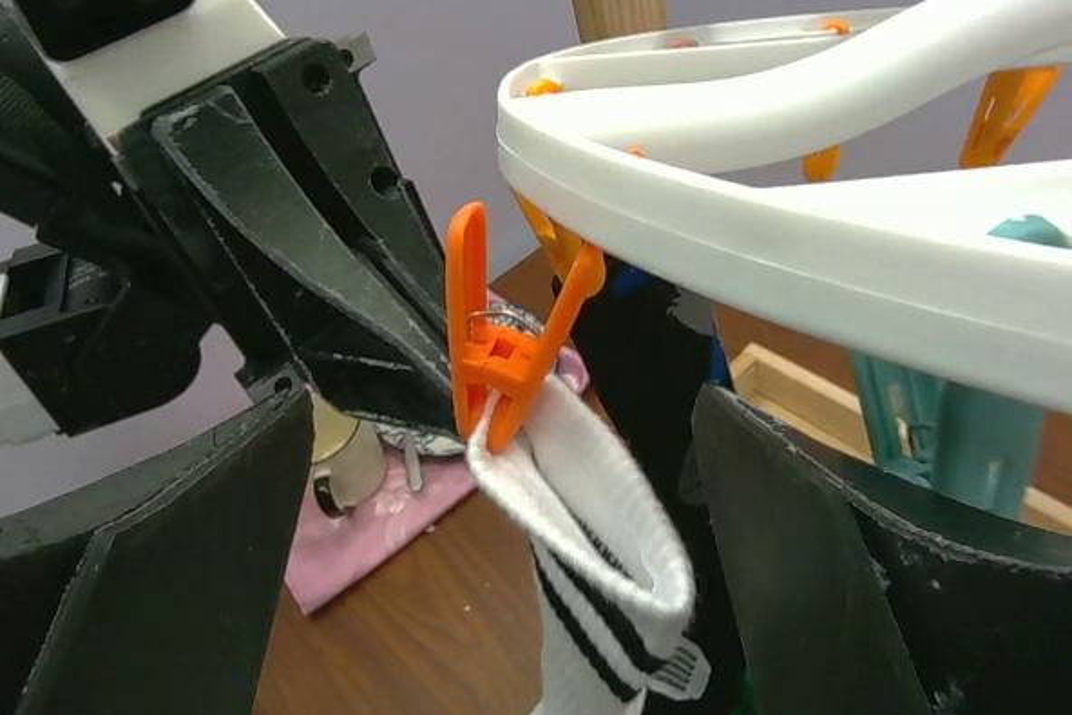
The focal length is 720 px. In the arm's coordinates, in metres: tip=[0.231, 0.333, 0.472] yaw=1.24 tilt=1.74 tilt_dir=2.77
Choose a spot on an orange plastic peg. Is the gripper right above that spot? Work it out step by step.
Orange plastic peg: at (502, 350)
Going straight down, the gripper lands at: (502, 406)
Error right in the picture ~ 0.002 m
Error up in the picture ~ 0.010 m
Picture right, in the arm's axes = (cos(yaw), sin(yaw)) = (cos(1.24), sin(1.24)) = (0.325, 0.946)
Picture up, in the arm's axes = (-sin(yaw), cos(yaw)) = (-0.946, 0.325)
Move = error right * picture right + error up * picture up = 0.002 * (0.325, 0.946) + 0.010 * (-0.946, 0.325) = (-0.009, 0.005) m
Goal = tip + move = (0.231, 0.333) + (-0.009, 0.005) = (0.222, 0.338) m
Distance to move = sqrt((-0.009)**2 + 0.005**2) = 0.010 m
Lined up (within 0.02 m)? 0.010 < 0.02, so yes
